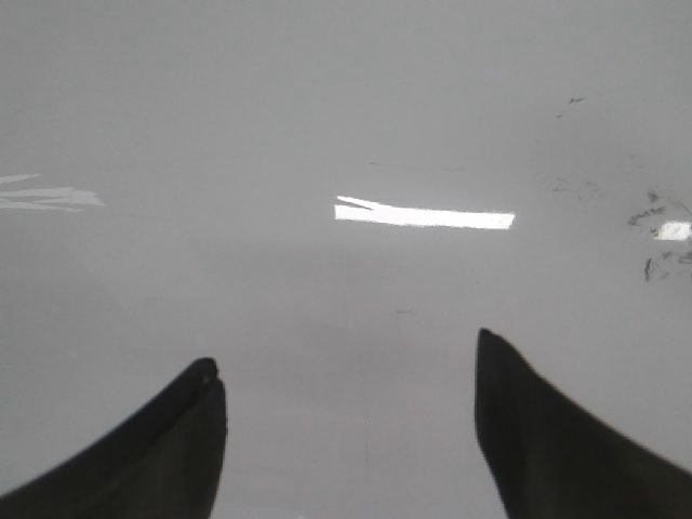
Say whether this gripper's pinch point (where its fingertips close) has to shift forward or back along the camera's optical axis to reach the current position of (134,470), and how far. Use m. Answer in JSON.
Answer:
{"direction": "back", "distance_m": 0.044}

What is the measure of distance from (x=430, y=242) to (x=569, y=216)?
9.1 centimetres

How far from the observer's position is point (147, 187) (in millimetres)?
371

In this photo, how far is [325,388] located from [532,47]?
0.265 metres

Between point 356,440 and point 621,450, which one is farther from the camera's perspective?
point 356,440

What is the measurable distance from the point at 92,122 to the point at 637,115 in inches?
14.42

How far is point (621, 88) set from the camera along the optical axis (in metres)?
0.349

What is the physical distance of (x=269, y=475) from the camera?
366 mm

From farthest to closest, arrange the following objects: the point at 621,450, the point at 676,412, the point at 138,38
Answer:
the point at 138,38 → the point at 676,412 → the point at 621,450

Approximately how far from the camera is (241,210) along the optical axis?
0.366 m

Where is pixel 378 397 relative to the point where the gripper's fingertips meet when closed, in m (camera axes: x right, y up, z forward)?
(0.022, -0.069, 0.243)

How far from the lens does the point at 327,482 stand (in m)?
0.363

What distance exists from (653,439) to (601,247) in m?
0.128

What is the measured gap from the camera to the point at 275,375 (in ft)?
1.198

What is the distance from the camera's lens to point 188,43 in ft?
1.208

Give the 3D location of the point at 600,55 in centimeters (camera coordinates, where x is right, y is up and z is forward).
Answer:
(16.8, 12.4, 34.9)

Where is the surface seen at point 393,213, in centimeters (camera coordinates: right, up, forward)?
(3.4, 2.3, 35.9)

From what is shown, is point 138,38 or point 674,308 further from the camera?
point 138,38

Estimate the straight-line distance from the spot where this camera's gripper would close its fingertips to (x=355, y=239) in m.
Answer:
0.247

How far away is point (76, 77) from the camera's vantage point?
0.374 metres

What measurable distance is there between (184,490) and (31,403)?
1.163 feet

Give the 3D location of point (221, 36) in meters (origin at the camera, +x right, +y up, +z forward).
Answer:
(-0.083, 0.144, 0.367)

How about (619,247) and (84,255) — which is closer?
(619,247)

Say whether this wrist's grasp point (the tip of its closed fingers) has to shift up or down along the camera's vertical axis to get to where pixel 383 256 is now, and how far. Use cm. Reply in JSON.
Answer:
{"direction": "up", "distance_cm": 2.5}

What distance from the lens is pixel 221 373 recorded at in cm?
36.8

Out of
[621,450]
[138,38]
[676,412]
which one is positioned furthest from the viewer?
[138,38]

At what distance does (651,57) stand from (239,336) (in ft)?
1.077
